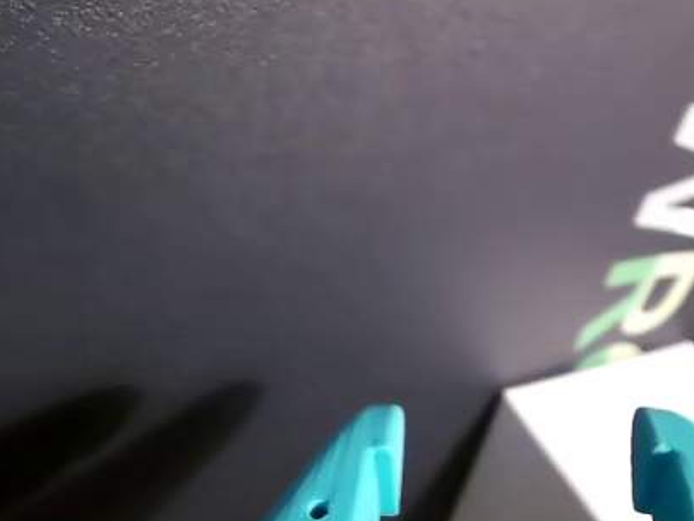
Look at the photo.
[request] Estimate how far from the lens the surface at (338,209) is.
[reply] 125 millimetres
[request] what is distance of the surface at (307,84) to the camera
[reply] 108 millimetres
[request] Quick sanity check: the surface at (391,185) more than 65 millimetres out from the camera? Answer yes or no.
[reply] yes
